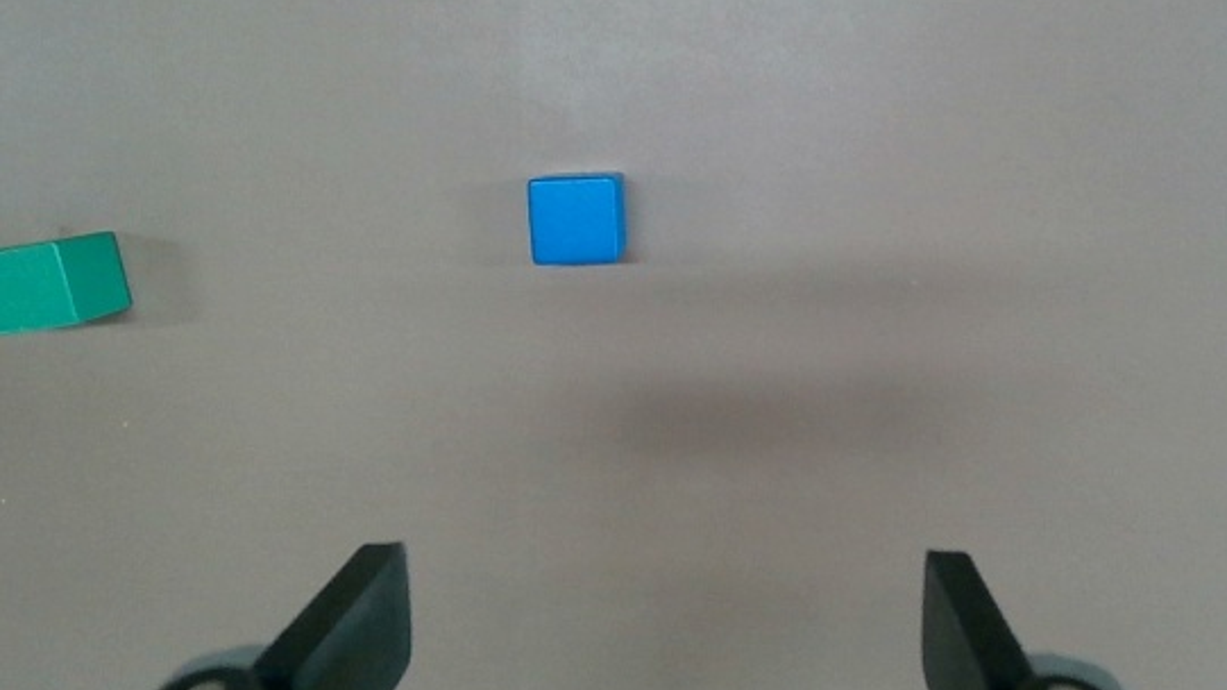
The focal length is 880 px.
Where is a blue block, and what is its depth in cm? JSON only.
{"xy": [577, 216], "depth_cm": 49.9}
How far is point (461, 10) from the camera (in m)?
0.528
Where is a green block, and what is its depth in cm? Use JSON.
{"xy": [57, 282], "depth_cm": 50.3}
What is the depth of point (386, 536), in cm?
57.8
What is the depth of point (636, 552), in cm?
58.1
